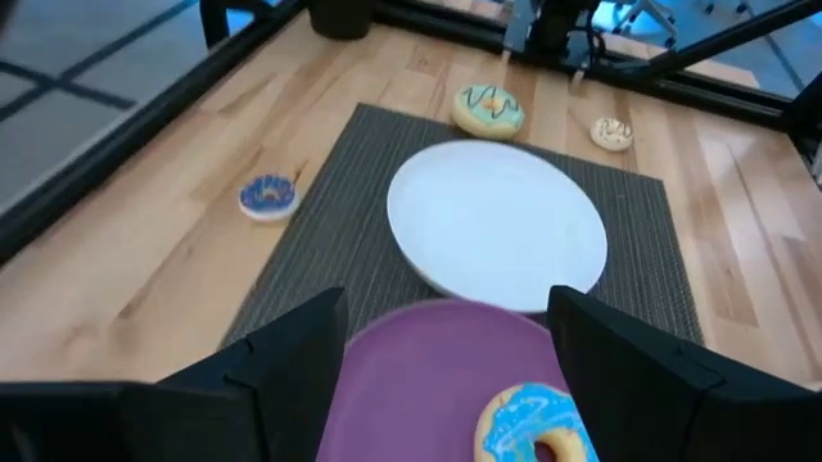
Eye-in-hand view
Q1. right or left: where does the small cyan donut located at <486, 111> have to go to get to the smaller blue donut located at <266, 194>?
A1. left

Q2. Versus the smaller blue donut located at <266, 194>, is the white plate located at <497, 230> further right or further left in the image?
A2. right

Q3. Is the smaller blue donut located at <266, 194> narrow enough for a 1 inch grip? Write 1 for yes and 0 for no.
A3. 0

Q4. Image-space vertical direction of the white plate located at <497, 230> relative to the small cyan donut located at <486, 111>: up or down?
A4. down

